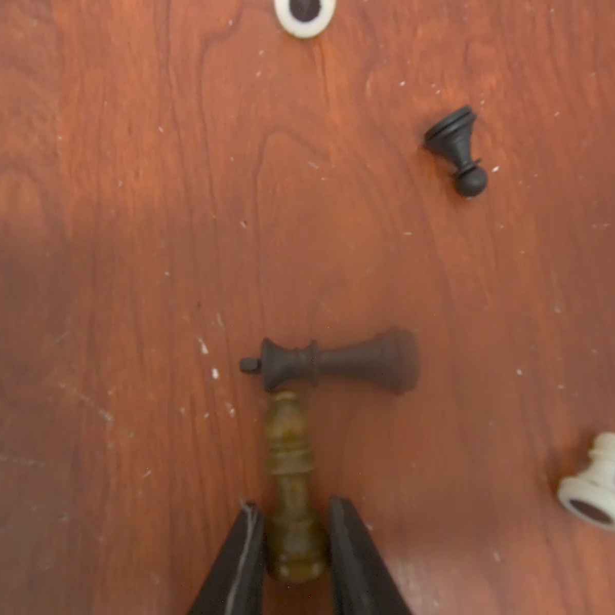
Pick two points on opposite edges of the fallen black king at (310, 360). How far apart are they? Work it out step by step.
Real size ≈ 5.5 cm
Opposite edges: (240, 360), (418, 360)
Size in pixels = 418 − 240 = 178 px
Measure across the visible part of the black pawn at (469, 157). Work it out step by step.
Real size ≈ 2.3 cm
Opposite edges: (442, 120), (487, 181)
Size in pixels = √((487 − 442)² + (181 − 120)²) = 76 px
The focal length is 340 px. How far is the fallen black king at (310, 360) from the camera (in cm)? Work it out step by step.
Distance from the camera = focal length × real size ÷ size in pixels = 340 × 5.5 ÷ 178 = 10.5 cm
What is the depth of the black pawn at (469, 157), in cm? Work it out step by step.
Distance from the camera = focal length × real size ÷ size in pixels = 340 × 2.3 ÷ 76 = 10.3 cm
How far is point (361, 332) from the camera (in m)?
0.11
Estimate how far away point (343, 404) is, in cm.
10.5
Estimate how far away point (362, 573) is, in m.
0.07
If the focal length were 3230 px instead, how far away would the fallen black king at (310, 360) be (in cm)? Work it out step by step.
Distance from the camera = focal length × real size ÷ size in pixels = 3230 × 5.5 ÷ 178 = 99.8 cm
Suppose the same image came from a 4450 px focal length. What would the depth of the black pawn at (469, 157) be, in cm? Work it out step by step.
Distance from the camera = focal length × real size ÷ size in pixels = 4450 × 2.3 ÷ 76 = 134.7 cm
